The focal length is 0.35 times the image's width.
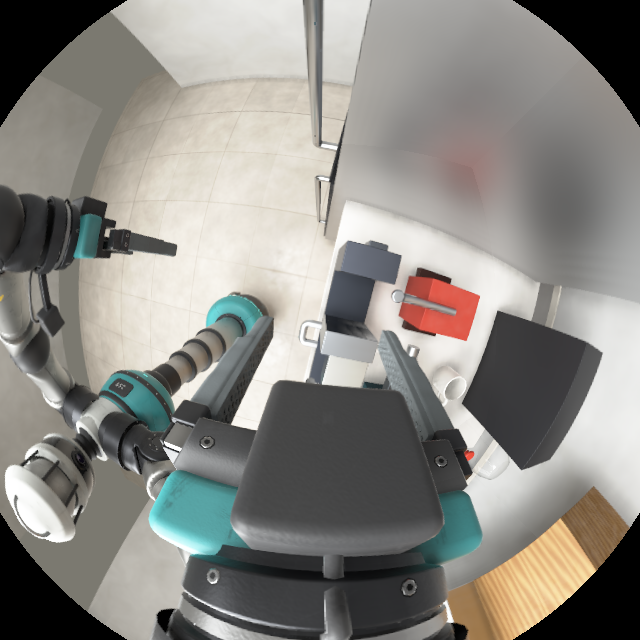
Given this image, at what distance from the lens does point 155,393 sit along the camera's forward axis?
1.367ft

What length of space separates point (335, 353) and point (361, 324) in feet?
0.498

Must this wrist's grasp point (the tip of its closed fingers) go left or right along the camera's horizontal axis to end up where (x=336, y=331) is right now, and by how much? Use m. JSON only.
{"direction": "right", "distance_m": 0.027}

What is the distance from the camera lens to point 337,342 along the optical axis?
0.439 meters

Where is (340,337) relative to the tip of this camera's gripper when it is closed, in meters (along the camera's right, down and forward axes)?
(0.035, 0.024, 0.268)

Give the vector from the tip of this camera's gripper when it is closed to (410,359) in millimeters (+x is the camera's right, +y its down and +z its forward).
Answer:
(49, 13, -43)

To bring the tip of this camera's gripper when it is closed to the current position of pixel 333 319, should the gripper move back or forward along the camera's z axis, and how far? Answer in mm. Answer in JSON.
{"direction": "forward", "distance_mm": 377}

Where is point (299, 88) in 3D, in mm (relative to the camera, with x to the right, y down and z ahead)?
(-165, -1864, 1117)

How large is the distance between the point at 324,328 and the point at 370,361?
0.119 meters

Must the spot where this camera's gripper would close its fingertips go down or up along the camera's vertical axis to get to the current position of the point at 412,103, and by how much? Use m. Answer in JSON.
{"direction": "up", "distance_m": 0.237}

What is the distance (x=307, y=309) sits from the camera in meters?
1.531

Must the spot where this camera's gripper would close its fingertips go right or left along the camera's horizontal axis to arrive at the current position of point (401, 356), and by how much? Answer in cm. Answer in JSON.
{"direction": "right", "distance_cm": 4.3}

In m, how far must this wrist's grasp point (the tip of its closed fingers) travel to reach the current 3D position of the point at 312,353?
0.486

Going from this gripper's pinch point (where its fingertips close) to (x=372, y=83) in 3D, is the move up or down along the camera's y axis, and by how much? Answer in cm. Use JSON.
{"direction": "up", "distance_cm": 24.4}

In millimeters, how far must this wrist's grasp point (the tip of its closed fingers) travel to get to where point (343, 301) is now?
418

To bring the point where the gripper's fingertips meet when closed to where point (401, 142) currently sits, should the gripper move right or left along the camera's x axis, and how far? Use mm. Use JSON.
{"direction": "right", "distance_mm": 106}

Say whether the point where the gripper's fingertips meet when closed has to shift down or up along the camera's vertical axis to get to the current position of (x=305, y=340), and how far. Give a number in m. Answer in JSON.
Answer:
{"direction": "down", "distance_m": 0.033}

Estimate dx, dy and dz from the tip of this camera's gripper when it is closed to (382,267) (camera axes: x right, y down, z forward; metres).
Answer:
(0.113, -0.109, 0.238)

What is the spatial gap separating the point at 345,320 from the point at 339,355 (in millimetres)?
143

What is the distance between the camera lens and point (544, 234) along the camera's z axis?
26.6 cm
